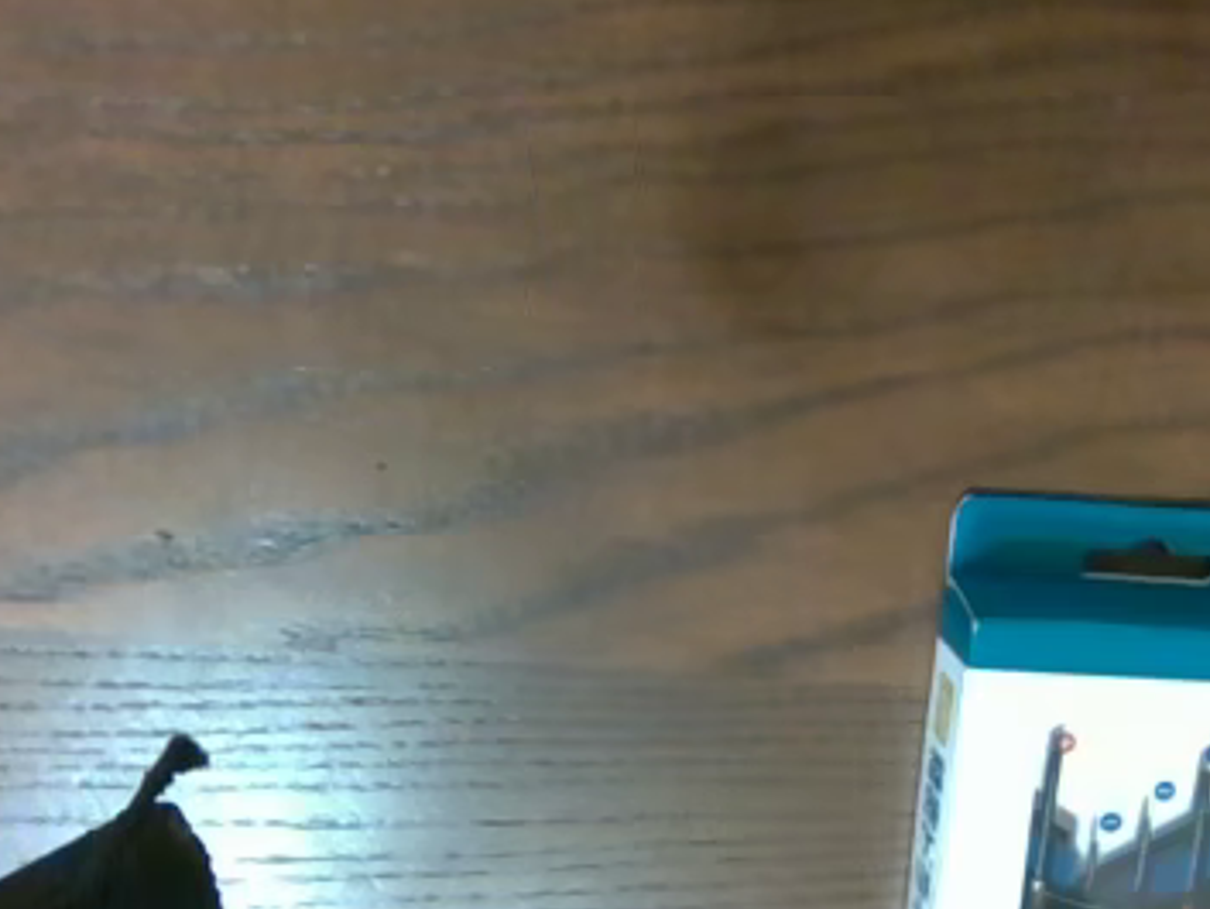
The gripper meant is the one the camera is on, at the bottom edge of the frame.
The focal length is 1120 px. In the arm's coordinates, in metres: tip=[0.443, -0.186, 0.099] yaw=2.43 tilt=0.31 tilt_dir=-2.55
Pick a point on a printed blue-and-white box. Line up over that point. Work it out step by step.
Printed blue-and-white box: at (1167, 670)
Going straight down, the gripper lands at: (687, 605)
Gap right in the image ≈ 0.080 m
Gap up in the image ≈ -0.007 m
Image right, in the arm's axes = (cos(yaw), sin(yaw)) = (cos(2.43), sin(2.43)) = (-0.757, 0.653)
Image up, in the arm's axes = (-sin(yaw), cos(yaw)) = (-0.653, -0.757)
Move = gap right · image right + gap up · image up = 0.080 · (-0.757, 0.653) + (-0.007) · (-0.653, -0.757) = (-0.056, 0.058) m
New position = tip + move = (0.443, -0.186) + (-0.056, 0.058) = (0.387, -0.128) m
Distance to move = √((-0.056)² + 0.058²) = 0.081 m
Already lined up (within 0.02 m)? 0.081 ≥ 0.02, so no
